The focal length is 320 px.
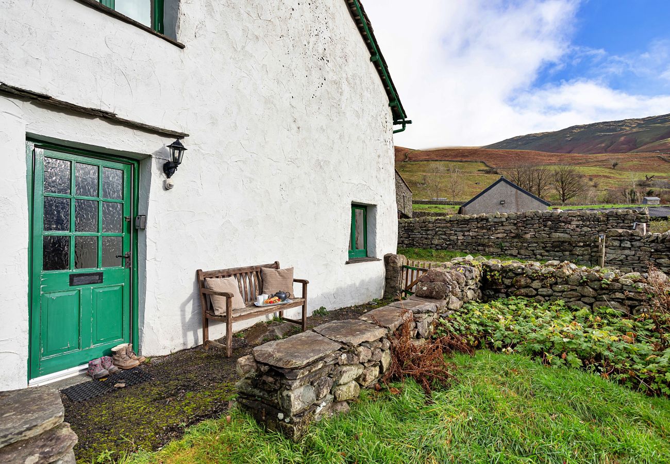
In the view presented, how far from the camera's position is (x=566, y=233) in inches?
497

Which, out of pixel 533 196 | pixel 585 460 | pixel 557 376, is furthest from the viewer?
pixel 533 196

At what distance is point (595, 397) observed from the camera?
276cm

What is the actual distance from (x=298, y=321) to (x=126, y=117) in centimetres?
387

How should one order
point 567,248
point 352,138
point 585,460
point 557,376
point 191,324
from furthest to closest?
point 567,248 → point 352,138 → point 191,324 → point 557,376 → point 585,460

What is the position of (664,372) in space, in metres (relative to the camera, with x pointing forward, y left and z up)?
(3.04, -3.15, -1.35)

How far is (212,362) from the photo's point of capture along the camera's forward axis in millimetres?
4031

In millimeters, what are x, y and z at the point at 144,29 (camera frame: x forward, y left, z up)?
(3846, 2307, 2451)

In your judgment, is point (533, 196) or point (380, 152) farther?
point (533, 196)

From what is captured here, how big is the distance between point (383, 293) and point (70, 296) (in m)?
6.88

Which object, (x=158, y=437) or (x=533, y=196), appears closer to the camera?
(x=158, y=437)

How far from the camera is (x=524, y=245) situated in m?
13.4

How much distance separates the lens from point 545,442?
2.23 metres

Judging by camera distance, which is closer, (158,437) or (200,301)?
(158,437)

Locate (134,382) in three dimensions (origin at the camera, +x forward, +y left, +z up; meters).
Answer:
(3.39, 2.14, -1.61)

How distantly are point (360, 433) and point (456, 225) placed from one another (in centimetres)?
1422

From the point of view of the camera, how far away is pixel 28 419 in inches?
64.4

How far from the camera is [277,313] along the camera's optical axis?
5.84m

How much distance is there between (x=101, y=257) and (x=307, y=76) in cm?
479

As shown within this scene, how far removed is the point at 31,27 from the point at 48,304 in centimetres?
277

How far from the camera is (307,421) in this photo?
93.7 inches

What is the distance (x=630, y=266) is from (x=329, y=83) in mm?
11879

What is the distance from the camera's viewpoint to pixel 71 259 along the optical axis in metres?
3.51
